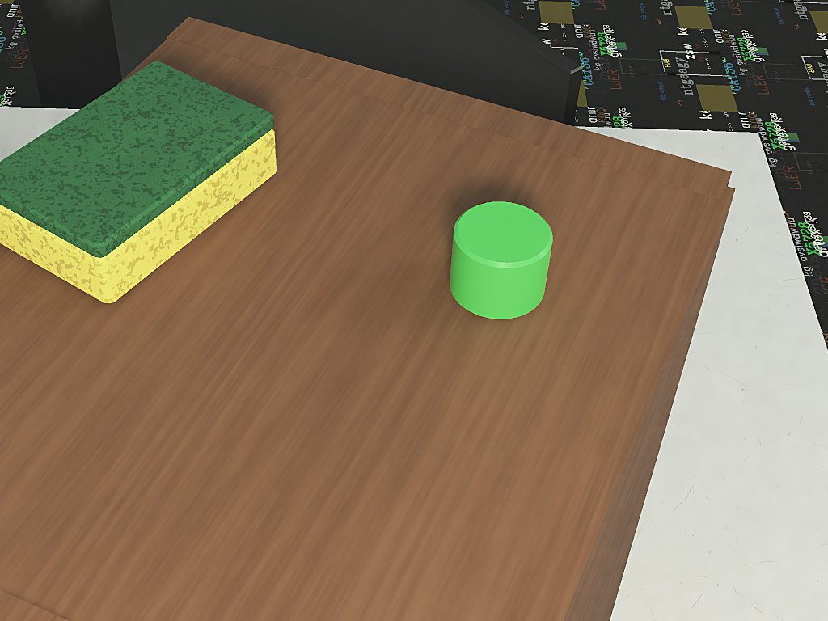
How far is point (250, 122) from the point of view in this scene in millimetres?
420

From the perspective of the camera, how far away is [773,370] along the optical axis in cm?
105.6

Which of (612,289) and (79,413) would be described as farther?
(612,289)

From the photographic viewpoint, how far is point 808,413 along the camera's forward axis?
3.354 feet

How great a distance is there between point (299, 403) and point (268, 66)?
17.9 cm

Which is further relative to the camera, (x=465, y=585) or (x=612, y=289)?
(x=612, y=289)

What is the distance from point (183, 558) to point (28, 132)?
1.02 metres

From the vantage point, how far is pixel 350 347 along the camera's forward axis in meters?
0.38

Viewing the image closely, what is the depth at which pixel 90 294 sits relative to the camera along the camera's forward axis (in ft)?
1.29

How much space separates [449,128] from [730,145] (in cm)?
88.1

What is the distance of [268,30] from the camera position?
2.599 feet

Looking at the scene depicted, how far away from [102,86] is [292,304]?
1.72m

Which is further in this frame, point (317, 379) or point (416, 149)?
point (416, 149)

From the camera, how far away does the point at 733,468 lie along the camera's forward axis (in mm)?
978

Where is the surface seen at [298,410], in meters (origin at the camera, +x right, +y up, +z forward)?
(-0.035, -0.030, 0.365)

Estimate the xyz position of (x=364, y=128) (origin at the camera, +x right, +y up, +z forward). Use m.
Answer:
(-0.019, 0.070, 0.465)

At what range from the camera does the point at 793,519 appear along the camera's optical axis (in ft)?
3.10
